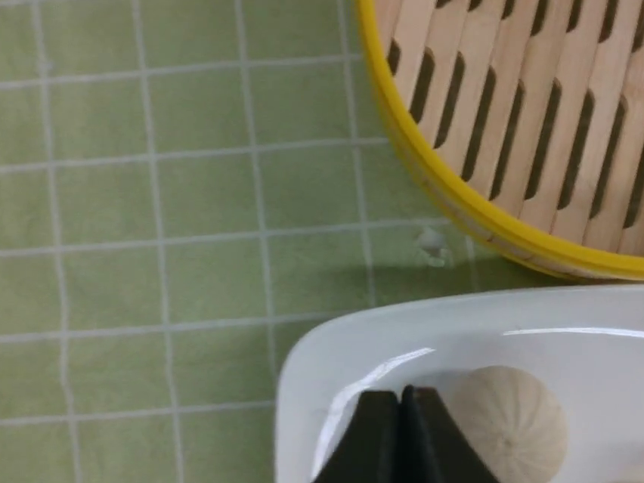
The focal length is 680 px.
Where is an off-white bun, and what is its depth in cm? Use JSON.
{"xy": [516, 426], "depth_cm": 26.6}
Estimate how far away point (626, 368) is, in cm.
29.8
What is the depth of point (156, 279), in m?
0.32
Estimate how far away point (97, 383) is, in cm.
31.8
